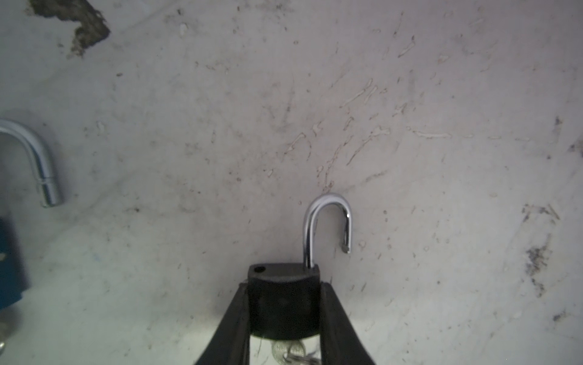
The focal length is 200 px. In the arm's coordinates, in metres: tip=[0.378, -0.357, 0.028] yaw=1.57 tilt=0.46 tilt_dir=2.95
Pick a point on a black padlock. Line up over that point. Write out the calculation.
Black padlock: pixel (283, 303)
Spot straight below the gripper: (284, 298)
Error right in the image ≈ -0.001 m
Error up in the image ≈ 0.001 m
Image right, in the arm's axes = (cos(yaw), sin(yaw)) = (cos(1.57), sin(1.57)) = (0.001, 1.000)
Image up, in the arm's axes = (-sin(yaw), cos(yaw)) = (-1.000, 0.001)
Move = error right · image right + error up · image up = -0.001 · (0.001, 1.000) + 0.001 · (-1.000, 0.001) = (-0.001, -0.001) m
New position = tip + move = (0.378, -0.357) + (-0.001, -0.001) = (0.377, -0.358) m
Length of the move = √((-0.001)² + (-0.001)²) = 0.001 m
Lined up to begin with (within 0.02 m)? 0.001 < 0.02, so yes
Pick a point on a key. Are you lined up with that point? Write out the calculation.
Key: pixel (289, 350)
Spot straight below the gripper: (284, 298)
Error right in the image ≈ 0.002 m
Error up in the image ≈ -0.026 m
Image right, in the arm's axes = (cos(yaw), sin(yaw)) = (cos(1.57), sin(1.57)) = (0.001, 1.000)
Image up, in the arm's axes = (-sin(yaw), cos(yaw)) = (-1.000, 0.001)
Move = error right · image right + error up · image up = 0.002 · (0.001, 1.000) + (-0.026) · (-1.000, 0.001) = (0.026, 0.002) m
New position = tip + move = (0.378, -0.357) + (0.026, 0.002) = (0.404, -0.355) m
Length of the move = √(0.026² + 0.002²) = 0.026 m
Lined up (within 0.02 m)? 0.026 ≥ 0.02, so no
